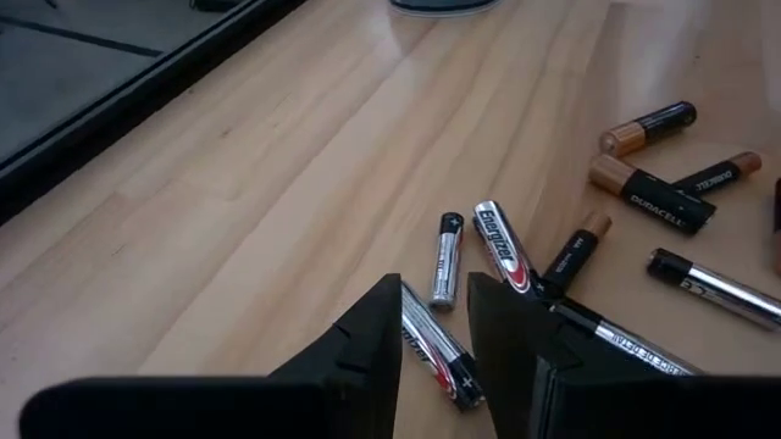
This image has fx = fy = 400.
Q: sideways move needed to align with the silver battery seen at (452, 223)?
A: 1.4 cm to the right
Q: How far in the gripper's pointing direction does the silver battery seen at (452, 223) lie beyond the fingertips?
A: 6.0 cm
